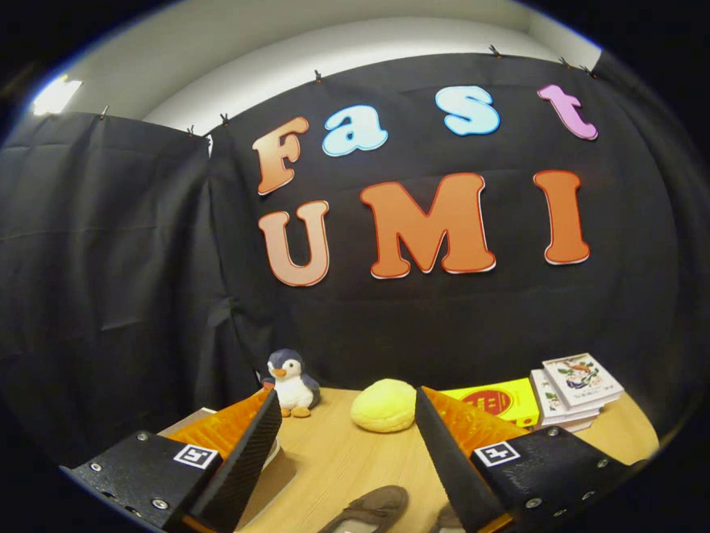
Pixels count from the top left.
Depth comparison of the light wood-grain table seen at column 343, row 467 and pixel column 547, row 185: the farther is pixel column 547, row 185.
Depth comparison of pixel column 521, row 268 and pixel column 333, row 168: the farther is pixel column 333, row 168.
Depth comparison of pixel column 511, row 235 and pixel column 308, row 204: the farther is pixel column 308, row 204.
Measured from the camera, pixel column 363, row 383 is 86 cm away.
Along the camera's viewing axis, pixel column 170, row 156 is 93 cm out.
